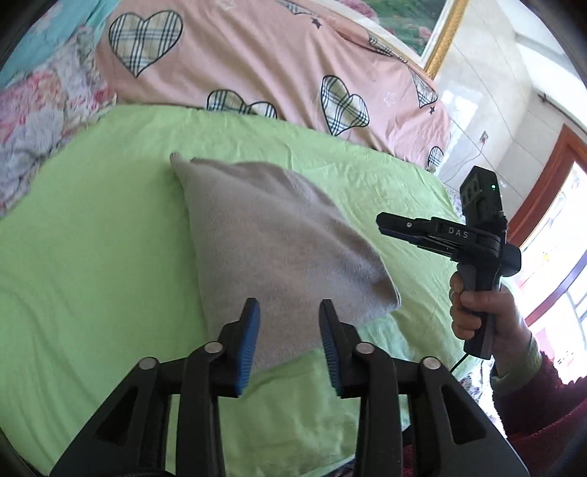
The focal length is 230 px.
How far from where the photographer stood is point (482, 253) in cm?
15.8

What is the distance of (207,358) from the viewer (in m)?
0.072

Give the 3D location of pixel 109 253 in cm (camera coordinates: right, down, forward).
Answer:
(-20.5, 0.7, 20.1)

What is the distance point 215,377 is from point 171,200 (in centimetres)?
28.4

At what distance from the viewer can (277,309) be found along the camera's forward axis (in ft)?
0.670

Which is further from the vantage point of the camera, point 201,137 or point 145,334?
point 201,137

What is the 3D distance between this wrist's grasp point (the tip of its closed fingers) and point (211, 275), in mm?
92

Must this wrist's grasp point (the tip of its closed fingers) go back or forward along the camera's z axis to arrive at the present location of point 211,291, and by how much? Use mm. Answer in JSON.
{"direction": "forward", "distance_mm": 56}

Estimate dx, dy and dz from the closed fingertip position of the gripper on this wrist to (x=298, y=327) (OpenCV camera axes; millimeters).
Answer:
(8, 41, 74)

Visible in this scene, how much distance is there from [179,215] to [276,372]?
22.7 centimetres

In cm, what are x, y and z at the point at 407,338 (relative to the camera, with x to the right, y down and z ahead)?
(17.6, 13.6, 28.5)

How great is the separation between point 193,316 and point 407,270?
36.5 centimetres

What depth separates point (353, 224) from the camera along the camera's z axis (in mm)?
452

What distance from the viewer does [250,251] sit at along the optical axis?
21.5 cm

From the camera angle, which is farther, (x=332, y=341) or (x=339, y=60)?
(x=339, y=60)

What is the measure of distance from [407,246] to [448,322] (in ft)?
0.611

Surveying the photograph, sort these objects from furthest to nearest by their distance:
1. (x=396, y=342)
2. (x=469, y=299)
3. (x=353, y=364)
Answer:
(x=396, y=342) → (x=469, y=299) → (x=353, y=364)

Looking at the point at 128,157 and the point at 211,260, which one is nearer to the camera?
the point at 211,260

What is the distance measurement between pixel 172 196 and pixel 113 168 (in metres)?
0.134

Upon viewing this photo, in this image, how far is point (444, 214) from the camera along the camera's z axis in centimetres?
70.8

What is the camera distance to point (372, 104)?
1.961ft

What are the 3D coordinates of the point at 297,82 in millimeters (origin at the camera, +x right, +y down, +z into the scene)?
(21, -435, 483)

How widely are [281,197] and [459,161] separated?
1.677m

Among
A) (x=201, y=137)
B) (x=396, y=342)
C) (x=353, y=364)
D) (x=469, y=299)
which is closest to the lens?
(x=353, y=364)

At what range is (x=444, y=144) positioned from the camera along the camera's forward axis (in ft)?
2.620

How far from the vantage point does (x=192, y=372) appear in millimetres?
63

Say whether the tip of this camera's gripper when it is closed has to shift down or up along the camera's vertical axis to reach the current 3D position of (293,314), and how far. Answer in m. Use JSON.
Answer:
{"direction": "down", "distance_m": 0.029}
